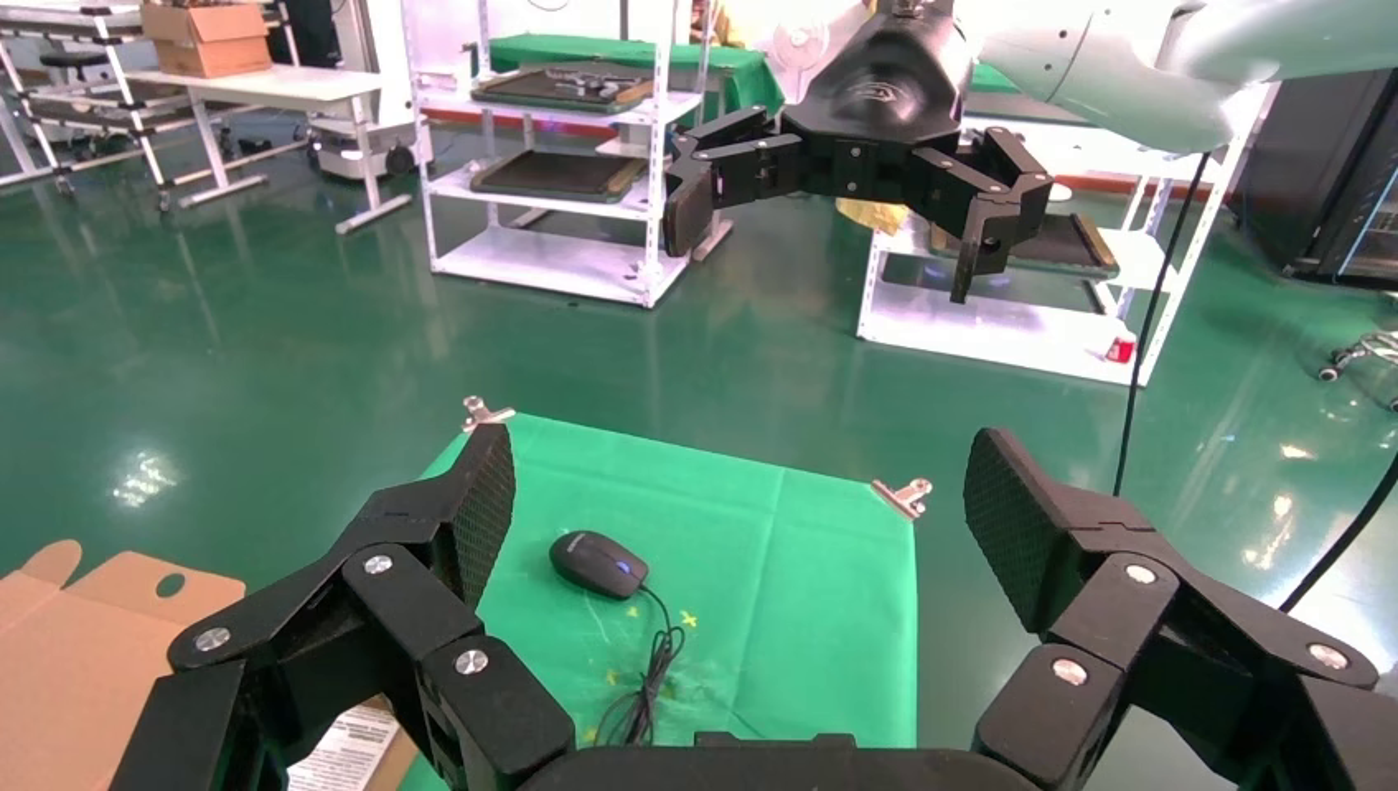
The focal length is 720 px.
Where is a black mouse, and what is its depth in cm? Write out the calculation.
Position in the image: (594, 561)
Edges: (554, 542), (638, 584)
Size in the image = √((638 − 554)² + (584 − 542)²) = 94 px
Real size ≈ 9.2 cm
Depth = focal length × real size / size in the image = 720 × 9.2 / 94 = 70.5 cm
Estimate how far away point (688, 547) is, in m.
0.761
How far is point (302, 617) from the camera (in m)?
0.098
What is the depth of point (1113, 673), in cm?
8.6
